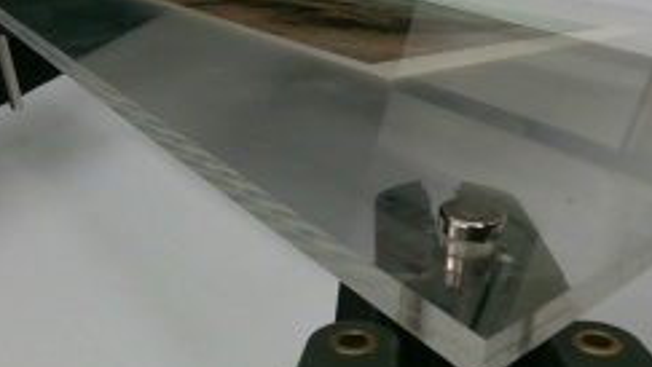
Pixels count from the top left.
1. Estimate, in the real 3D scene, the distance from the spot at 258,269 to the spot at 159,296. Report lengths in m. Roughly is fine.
Approx. 0.04 m
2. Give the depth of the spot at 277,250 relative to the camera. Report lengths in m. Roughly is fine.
Approx. 0.21 m
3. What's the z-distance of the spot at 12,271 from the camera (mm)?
Approx. 244 mm
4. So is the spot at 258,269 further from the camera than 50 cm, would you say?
No
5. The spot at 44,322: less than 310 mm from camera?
Yes
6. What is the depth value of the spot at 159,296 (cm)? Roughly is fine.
Approx. 21 cm
